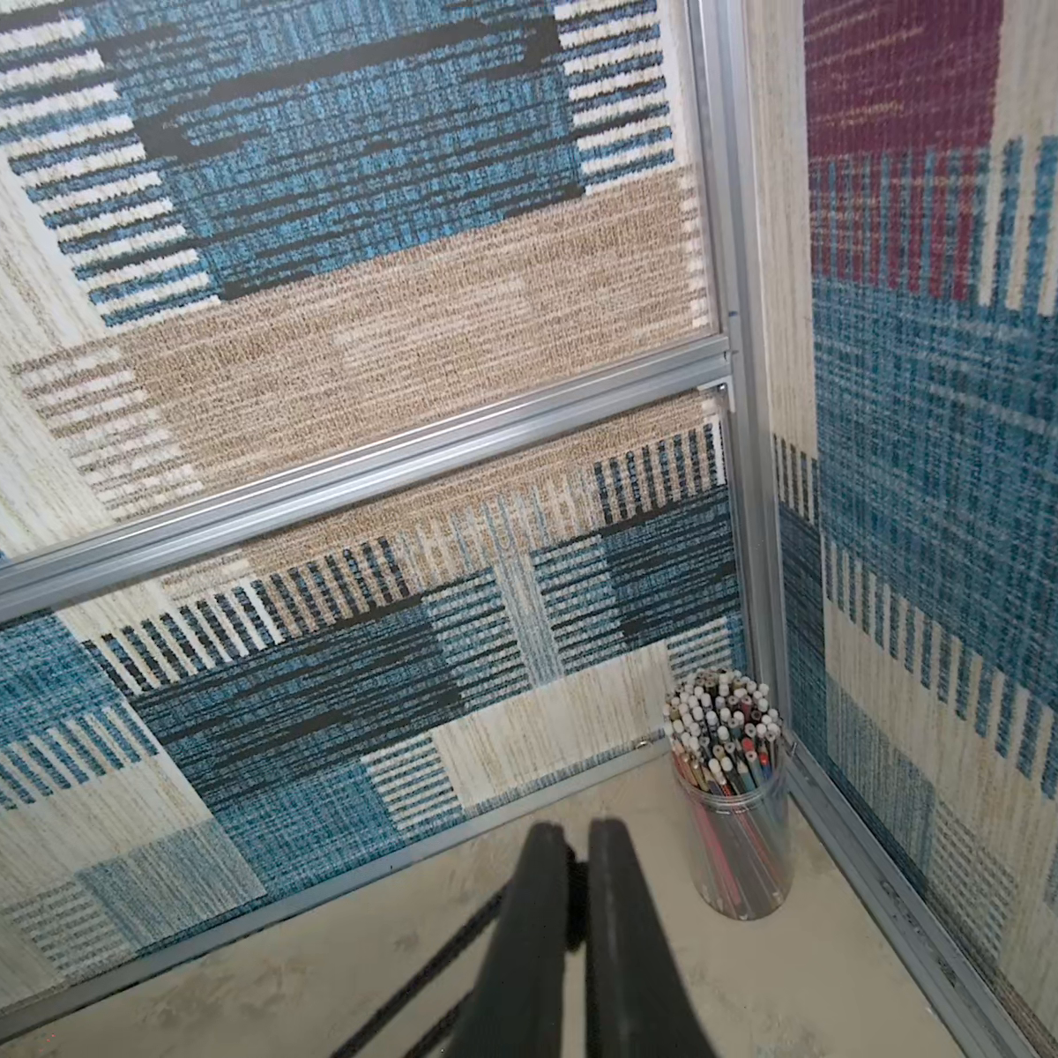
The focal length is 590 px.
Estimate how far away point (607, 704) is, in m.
0.644
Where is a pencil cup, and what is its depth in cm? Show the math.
Position in the image: (736, 831)
Edge pixels: (687, 843), (788, 837)
Span in the image = √((788 - 687)² + (843 - 837)²) = 101 px
Physical span ≈ 7.8 cm
Distance from the camera = focal length · physical span / span in the image = 590 · 7.8 / 101 = 45.6 cm
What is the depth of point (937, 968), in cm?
46.5
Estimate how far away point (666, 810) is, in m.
0.581
